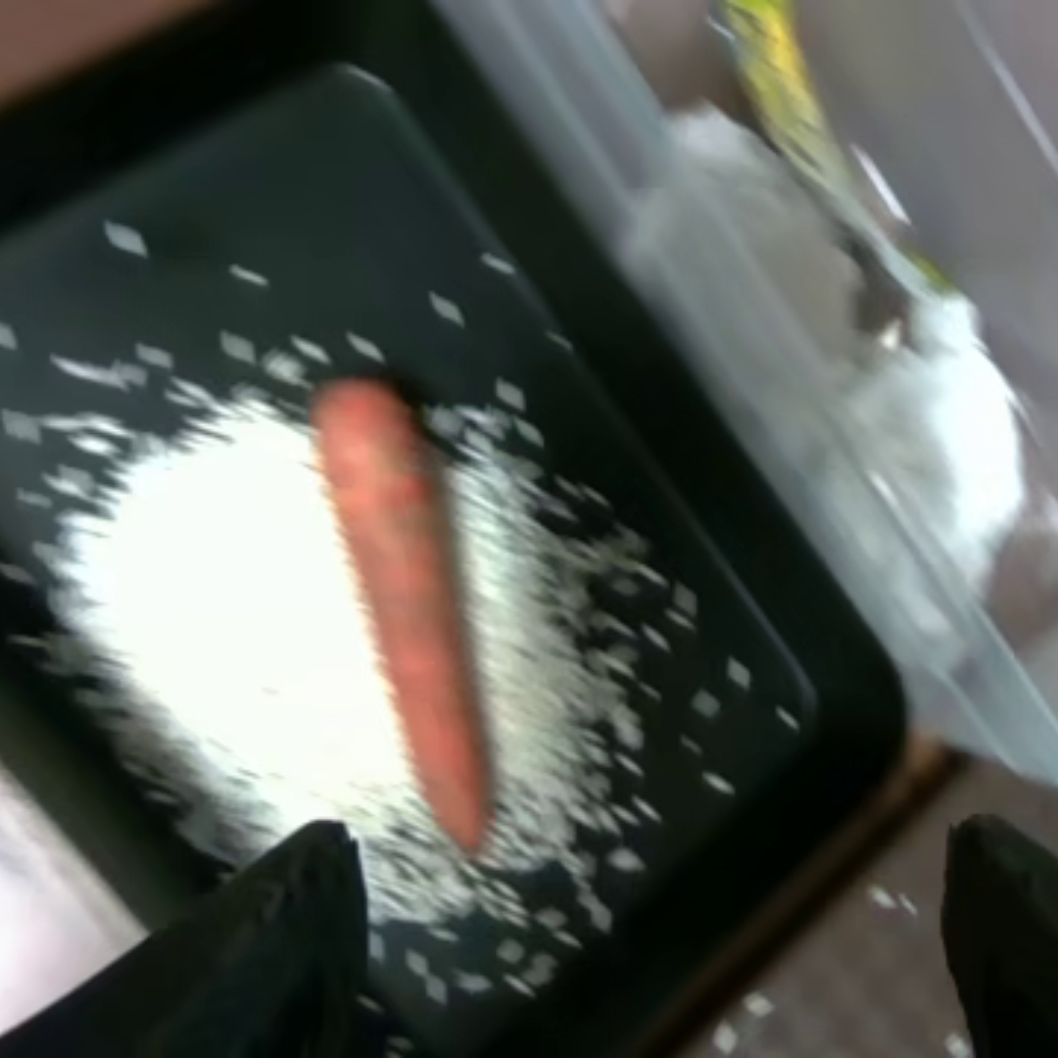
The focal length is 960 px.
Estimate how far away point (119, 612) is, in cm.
24.7
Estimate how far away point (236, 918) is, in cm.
7.4
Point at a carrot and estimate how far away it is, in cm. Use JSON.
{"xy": [404, 636], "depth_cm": 25.1}
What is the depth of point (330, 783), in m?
0.262
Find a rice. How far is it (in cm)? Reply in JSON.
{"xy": [227, 636], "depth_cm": 25.5}
